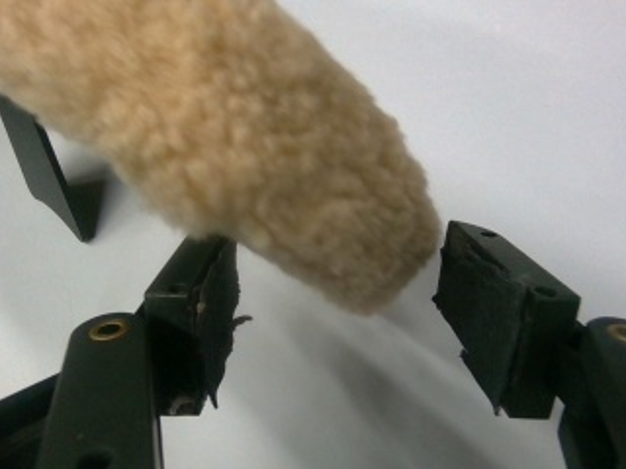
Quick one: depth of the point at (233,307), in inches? 3.7 in
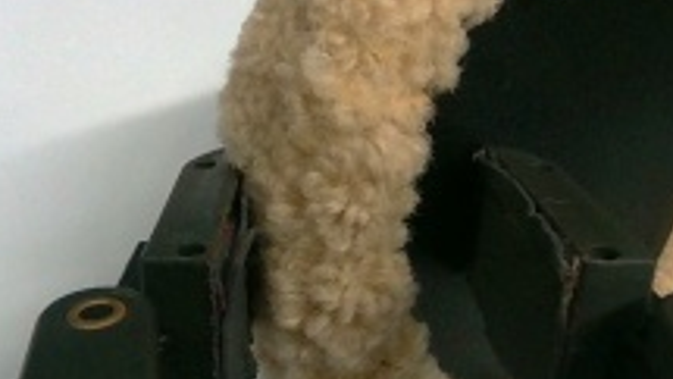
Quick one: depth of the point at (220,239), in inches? 3.1 in
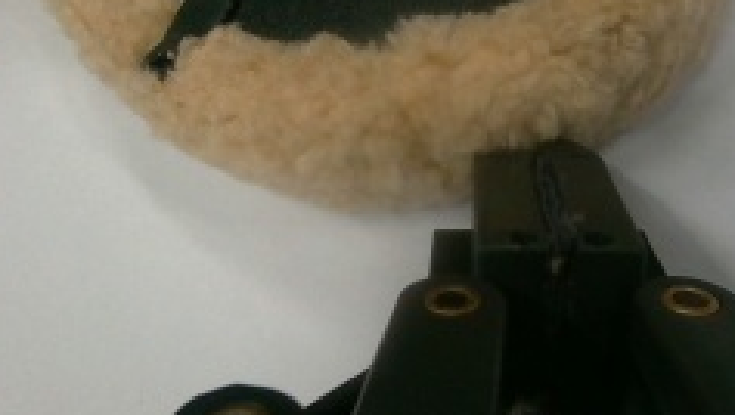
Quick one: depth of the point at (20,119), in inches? 5.8 in
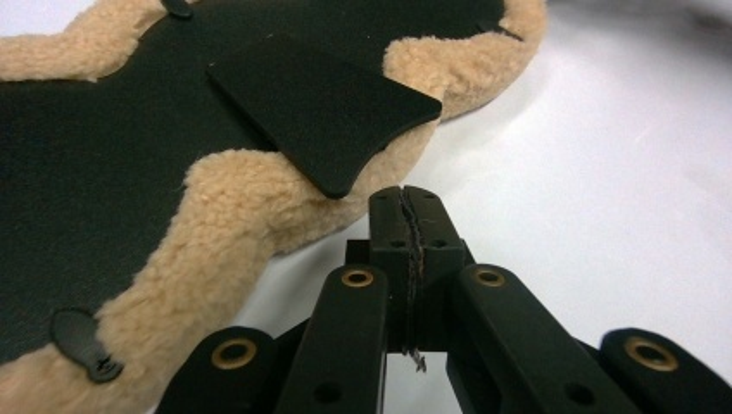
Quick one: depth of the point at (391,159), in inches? 4.7 in
